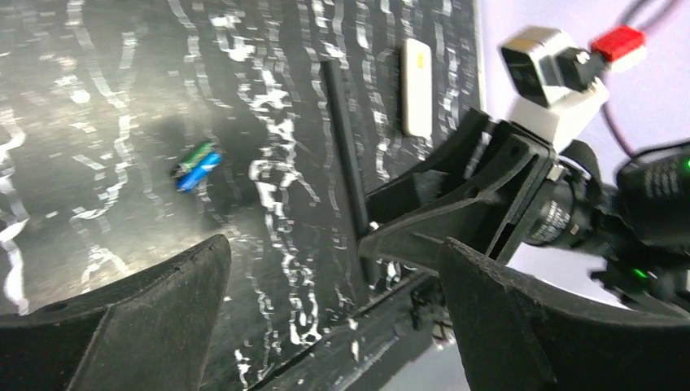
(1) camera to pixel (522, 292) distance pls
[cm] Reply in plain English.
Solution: The distance between the lens and pixel (522, 292) is 8.4 cm.
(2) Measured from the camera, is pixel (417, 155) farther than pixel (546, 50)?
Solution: yep
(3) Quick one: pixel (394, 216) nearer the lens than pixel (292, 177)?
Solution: yep
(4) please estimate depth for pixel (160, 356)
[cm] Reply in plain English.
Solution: Judging by eye, pixel (160, 356) is 9.1 cm from the camera.
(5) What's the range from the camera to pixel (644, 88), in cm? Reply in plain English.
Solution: The camera is separated from pixel (644, 88) by 57.2 cm.
